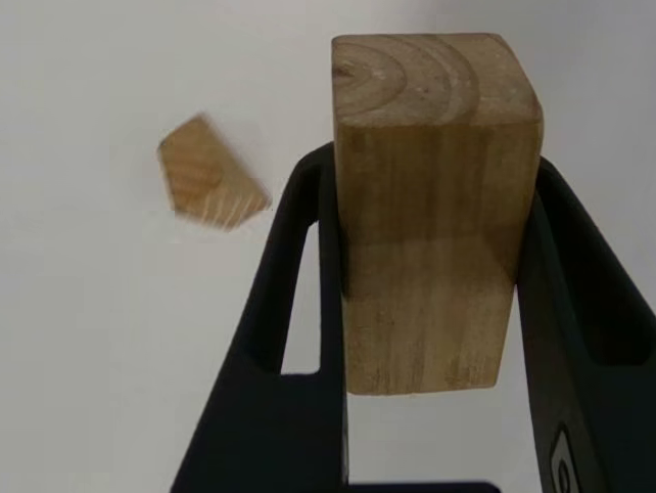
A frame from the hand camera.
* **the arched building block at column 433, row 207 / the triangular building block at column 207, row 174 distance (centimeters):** 18
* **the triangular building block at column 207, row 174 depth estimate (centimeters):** 26
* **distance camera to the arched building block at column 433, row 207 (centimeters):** 10
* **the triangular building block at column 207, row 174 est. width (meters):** 0.03
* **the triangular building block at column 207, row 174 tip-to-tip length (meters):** 0.05
